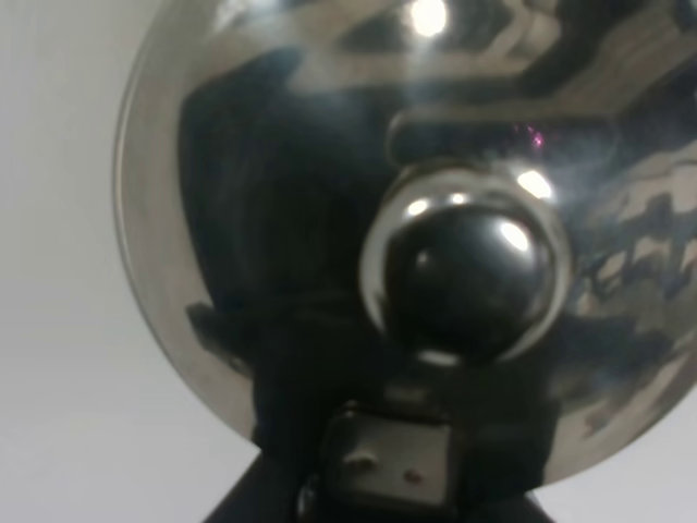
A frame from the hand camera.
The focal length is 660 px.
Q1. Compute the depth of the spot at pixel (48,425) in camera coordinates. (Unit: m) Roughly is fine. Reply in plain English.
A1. Its depth is about 0.26 meters.

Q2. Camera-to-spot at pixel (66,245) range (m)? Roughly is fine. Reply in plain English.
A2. The spot at pixel (66,245) sits about 0.27 meters away.

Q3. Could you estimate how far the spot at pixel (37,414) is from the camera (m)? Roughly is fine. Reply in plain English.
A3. Close to 0.26 meters.

